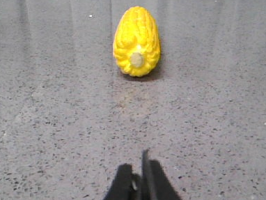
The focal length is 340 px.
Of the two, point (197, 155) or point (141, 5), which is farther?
point (141, 5)

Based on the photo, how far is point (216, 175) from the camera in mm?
230

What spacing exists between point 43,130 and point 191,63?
0.653ft

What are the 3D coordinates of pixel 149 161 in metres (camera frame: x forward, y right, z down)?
(0.112, 0.006, 0.020)

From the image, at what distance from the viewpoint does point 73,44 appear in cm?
44.5

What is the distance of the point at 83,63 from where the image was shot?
391mm

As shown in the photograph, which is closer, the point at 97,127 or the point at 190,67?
the point at 97,127

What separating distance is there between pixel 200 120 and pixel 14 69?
0.691 feet

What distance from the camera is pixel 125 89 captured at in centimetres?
33.6

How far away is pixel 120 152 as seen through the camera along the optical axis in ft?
0.82

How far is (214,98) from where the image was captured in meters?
0.32

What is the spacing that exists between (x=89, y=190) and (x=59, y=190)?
1.9 cm

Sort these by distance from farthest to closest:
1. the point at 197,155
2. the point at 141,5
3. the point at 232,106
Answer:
the point at 141,5, the point at 232,106, the point at 197,155

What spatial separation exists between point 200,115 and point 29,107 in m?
0.15

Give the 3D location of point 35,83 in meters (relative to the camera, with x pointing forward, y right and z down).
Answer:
(0.345, -0.098, -0.017)

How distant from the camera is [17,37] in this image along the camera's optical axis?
466mm

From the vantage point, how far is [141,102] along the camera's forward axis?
31.4cm
